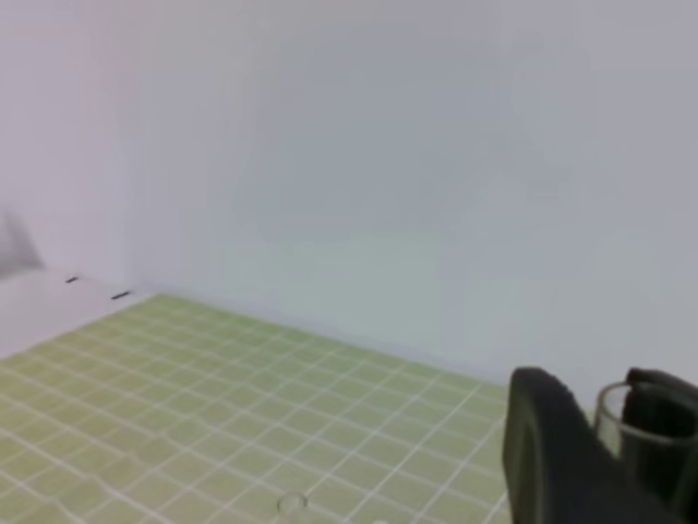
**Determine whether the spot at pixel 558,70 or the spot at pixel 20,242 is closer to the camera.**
Should be the spot at pixel 558,70.

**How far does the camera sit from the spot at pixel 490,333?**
The depth is 73.1 cm.

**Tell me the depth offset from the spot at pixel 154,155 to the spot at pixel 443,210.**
Close to -26.8 cm.

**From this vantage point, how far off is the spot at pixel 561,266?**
The spot at pixel 561,266 sits about 65.8 cm away.

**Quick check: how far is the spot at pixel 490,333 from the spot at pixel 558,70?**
It's about 28.2 cm.

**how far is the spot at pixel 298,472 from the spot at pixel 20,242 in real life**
About 96.0 cm apart.

